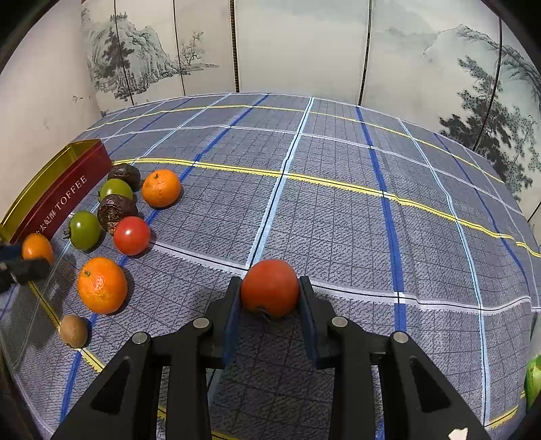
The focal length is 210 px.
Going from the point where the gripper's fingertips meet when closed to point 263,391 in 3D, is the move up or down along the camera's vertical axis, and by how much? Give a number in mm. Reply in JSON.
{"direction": "down", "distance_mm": 51}

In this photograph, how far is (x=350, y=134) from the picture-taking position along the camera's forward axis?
273mm

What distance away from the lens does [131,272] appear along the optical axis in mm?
134

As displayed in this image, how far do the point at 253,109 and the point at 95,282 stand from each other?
1.195 feet

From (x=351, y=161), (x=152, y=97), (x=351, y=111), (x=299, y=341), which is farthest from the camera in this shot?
(x=152, y=97)

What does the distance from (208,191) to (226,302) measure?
0.125m

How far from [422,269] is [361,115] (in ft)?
1.139

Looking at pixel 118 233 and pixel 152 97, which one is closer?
pixel 118 233

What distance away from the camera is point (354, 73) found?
0.545 m

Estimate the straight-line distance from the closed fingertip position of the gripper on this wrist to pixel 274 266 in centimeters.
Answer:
2.8

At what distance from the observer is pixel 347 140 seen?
0.847 ft

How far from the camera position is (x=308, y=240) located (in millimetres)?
151

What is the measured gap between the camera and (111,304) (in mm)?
100

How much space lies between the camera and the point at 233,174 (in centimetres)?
20.6

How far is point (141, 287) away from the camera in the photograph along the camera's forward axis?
12.6cm

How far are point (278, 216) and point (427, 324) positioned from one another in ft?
0.472

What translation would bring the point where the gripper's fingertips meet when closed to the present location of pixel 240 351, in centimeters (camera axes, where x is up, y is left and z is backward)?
(-3.2, 1.7, 2.7)

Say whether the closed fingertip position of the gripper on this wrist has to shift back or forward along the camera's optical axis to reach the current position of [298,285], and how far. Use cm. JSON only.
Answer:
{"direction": "back", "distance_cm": 2.3}

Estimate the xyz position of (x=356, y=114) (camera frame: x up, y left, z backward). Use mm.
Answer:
(233, -177, -345)

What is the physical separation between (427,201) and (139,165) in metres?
0.359

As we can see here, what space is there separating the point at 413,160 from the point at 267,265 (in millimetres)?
276

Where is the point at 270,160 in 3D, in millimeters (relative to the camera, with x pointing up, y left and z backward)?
(76, -2, -221)

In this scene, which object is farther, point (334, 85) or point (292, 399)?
point (334, 85)

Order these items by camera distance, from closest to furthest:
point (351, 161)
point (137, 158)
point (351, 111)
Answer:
point (351, 161), point (137, 158), point (351, 111)

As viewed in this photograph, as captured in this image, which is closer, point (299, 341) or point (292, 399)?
point (292, 399)

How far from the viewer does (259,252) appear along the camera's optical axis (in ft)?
0.477

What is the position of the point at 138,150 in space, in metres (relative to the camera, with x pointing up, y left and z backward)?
(0.124, 0.204, -0.263)
